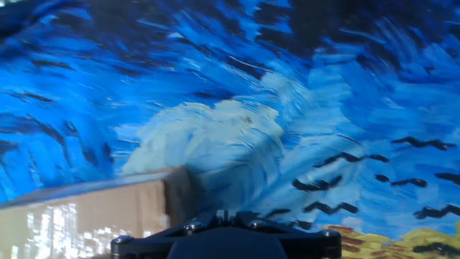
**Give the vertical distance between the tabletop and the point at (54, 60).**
0.0 centimetres.

